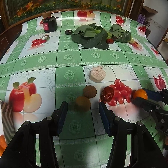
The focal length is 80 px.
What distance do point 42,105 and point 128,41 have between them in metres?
0.345

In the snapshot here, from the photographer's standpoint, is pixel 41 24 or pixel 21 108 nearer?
pixel 21 108

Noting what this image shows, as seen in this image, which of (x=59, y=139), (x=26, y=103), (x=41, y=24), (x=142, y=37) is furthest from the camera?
(x=142, y=37)

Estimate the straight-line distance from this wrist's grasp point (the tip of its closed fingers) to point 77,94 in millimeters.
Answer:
22

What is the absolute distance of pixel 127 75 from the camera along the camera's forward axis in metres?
0.171

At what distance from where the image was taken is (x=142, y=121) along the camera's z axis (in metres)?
0.120

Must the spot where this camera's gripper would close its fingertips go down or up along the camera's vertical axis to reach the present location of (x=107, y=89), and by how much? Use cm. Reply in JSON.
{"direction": "up", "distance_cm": 2.7}

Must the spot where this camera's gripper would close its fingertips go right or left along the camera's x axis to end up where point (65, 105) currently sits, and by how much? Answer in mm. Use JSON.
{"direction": "left", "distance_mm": 24}

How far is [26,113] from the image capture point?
11.0 centimetres

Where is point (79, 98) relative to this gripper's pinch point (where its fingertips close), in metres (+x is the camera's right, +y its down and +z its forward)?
(-0.005, -0.014, -0.013)

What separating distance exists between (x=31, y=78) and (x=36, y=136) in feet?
0.384

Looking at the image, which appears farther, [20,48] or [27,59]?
[20,48]

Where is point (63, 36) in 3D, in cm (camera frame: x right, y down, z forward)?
(-7.0, -16.4, 23.2)

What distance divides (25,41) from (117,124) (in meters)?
0.370

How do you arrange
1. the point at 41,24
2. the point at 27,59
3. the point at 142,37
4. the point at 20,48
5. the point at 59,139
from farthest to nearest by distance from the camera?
the point at 142,37
the point at 41,24
the point at 20,48
the point at 27,59
the point at 59,139

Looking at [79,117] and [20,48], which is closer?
[79,117]

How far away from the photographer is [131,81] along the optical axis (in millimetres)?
164

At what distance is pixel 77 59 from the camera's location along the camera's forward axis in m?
0.179

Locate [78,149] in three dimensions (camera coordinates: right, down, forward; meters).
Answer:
(-0.007, 0.103, 0.093)

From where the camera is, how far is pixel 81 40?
0.675 ft

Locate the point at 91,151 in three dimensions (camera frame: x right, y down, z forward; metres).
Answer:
(0.012, 0.108, 0.092)

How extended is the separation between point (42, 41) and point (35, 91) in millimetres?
182

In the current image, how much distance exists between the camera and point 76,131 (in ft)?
0.355

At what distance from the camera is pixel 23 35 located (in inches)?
9.85

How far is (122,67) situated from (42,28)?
374 mm

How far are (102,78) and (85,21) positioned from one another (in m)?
0.333

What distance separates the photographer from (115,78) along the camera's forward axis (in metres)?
0.161
